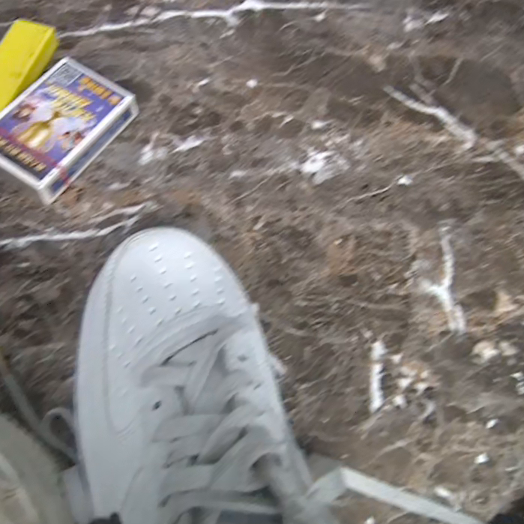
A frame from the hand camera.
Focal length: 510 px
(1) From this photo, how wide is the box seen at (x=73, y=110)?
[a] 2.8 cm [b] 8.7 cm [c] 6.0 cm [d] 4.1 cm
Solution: [b]
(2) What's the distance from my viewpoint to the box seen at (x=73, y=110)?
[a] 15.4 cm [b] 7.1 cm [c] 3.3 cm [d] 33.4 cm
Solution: [d]
